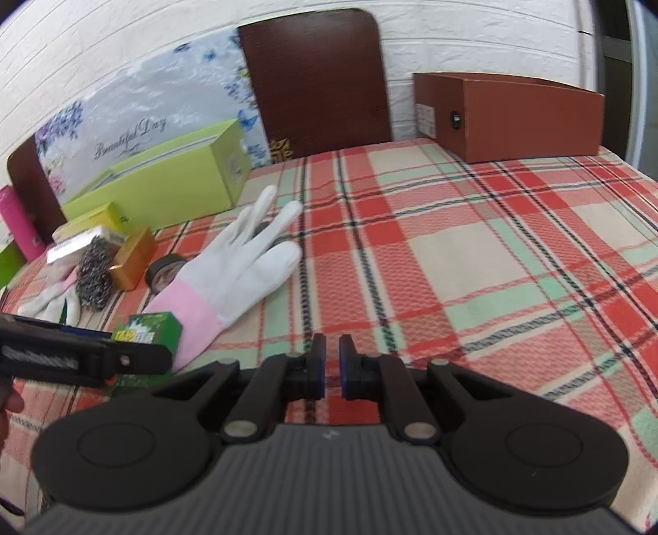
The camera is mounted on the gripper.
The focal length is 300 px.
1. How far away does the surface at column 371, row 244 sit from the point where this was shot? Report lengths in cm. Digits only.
26.8
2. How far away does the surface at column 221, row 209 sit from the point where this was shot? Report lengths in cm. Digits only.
36.4
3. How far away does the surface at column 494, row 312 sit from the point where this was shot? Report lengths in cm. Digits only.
18.4
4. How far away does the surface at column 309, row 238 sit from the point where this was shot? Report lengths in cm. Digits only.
29.2
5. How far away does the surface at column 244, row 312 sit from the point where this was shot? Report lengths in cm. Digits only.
22.7
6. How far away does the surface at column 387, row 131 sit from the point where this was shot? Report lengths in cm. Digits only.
47.3
